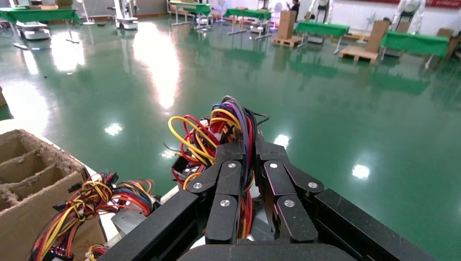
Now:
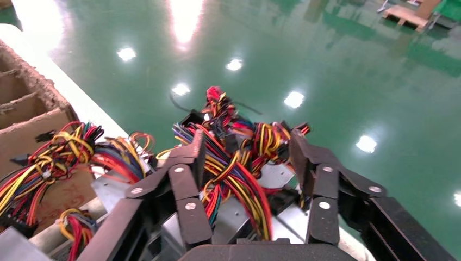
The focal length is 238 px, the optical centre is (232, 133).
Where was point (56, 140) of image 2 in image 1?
[84, 187]
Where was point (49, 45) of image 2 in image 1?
[42, 132]
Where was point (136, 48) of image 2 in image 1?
[123, 121]
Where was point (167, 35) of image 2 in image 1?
[152, 104]
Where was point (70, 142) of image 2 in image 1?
[95, 186]
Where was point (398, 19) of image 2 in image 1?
[353, 56]
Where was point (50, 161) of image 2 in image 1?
[82, 202]
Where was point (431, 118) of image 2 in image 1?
[408, 134]
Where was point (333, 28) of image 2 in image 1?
[300, 72]
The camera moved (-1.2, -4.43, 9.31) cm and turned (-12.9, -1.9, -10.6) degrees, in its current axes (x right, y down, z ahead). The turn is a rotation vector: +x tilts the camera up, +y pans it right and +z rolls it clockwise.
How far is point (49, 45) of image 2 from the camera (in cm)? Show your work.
In image 1: (42, 132)
Lens distortion: small
With the camera's turn undone = (42, 132) rotated by (12.9, 1.9, 10.6) degrees = (55, 43)
Shift in x = 55 - 49 = 6 px, too small to triangulate
Depth by eye ≈ 211.9 cm
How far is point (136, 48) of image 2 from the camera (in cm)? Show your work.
In image 1: (123, 121)
Lens distortion: small
With the camera's turn undone = (123, 121) rotated by (12.9, 1.9, 10.6) degrees = (137, 46)
Shift in y = 46 - 48 = -2 px, too small to triangulate
Depth by eye ≈ 236.7 cm
